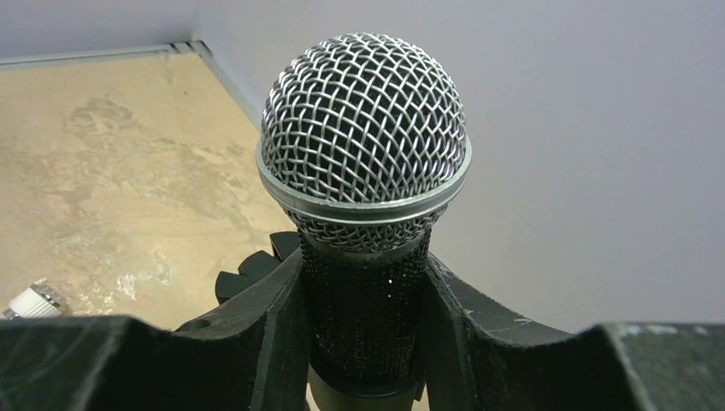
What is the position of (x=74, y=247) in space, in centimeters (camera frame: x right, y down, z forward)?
(-33.3, 4.1, 41.5)

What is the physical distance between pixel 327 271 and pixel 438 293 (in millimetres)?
30

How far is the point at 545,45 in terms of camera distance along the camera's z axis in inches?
13.11

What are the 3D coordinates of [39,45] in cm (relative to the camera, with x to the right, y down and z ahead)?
(-49.0, -24.4, 54.6)

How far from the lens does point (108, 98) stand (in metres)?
0.53

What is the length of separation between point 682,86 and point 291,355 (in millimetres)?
347

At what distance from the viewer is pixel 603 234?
36.2 centimetres

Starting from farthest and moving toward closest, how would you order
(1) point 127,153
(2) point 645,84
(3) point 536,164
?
(1) point 127,153, (3) point 536,164, (2) point 645,84

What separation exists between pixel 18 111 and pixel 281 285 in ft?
1.89

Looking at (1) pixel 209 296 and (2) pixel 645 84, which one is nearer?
(2) pixel 645 84

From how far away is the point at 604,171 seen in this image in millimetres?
339

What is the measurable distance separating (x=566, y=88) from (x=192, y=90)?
0.56 m

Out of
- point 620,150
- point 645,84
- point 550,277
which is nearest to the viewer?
point 645,84

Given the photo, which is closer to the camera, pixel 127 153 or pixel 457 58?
pixel 457 58

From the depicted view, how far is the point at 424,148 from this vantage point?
0.261 ft

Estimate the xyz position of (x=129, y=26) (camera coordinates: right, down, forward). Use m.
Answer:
(-0.401, -0.306, 0.613)

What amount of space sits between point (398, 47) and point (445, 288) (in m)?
0.06

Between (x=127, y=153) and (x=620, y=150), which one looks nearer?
(x=620, y=150)

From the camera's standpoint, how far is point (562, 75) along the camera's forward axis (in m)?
0.33

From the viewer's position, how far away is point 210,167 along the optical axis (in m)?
0.55

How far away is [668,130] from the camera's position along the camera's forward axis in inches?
11.72

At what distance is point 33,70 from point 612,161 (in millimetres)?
718

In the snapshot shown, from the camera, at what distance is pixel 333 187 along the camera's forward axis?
0.08m
